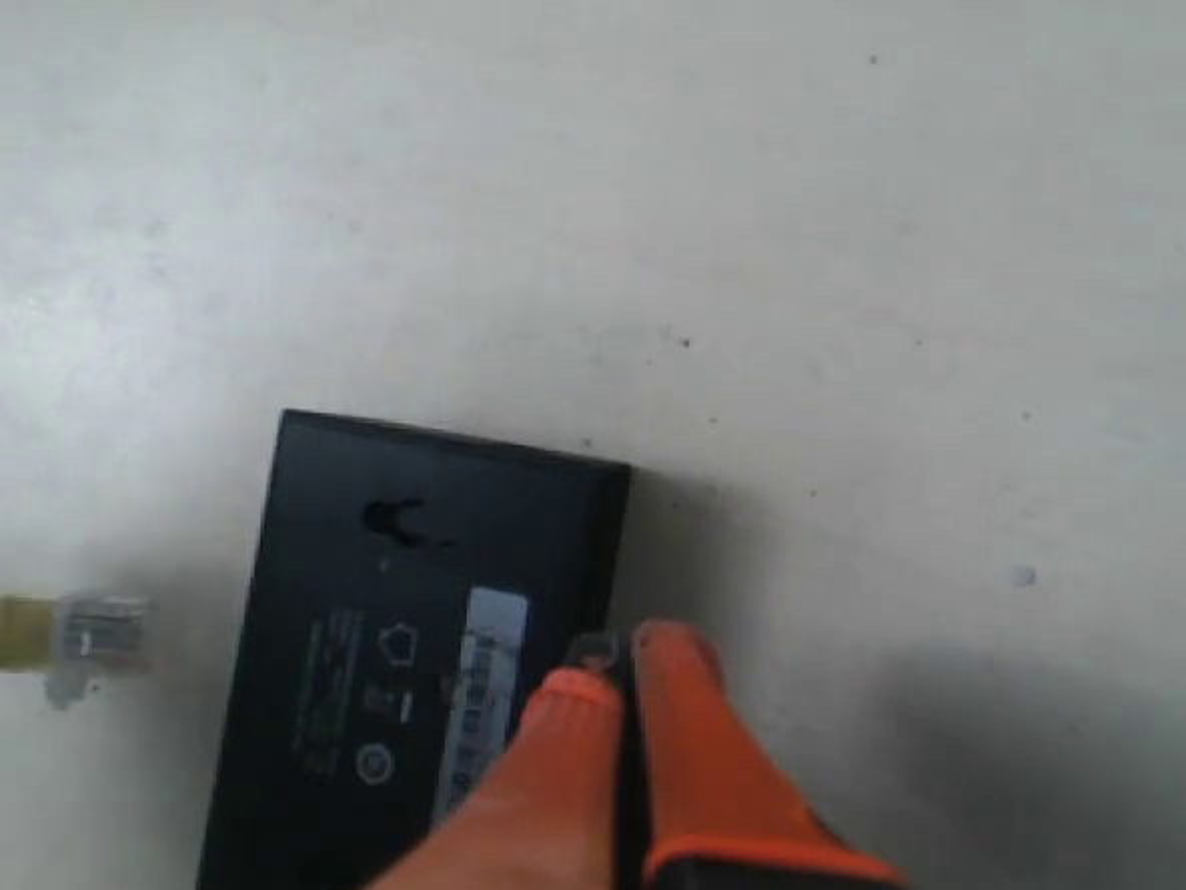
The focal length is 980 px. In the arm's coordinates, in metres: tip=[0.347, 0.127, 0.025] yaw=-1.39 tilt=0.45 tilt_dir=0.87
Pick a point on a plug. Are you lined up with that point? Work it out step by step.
Plug: pixel (101, 626)
Going straight down, the gripper lands at: (702, 634)
Error right in the image ≈ -0.112 m
Error up in the image ≈ -0.006 m
Image right, in the arm's axes = (cos(yaw), sin(yaw)) = (cos(-1.39), sin(-1.39)) = (0.180, -0.984)
Image up, in the arm's axes = (-sin(yaw), cos(yaw)) = (0.984, 0.180)
Move = error right × image right + error up × image up = -0.112 × (0.180, -0.984) + (-0.006) × (0.984, 0.180) = (-0.026, 0.109) m
New position = tip + move = (0.347, 0.127) + (-0.026, 0.109) = (0.321, 0.236) m
Distance to move = √((-0.026)² + 0.109²) = 0.112 m
Lined up (within 0.02 m)? 0.112 ≥ 0.02, so no
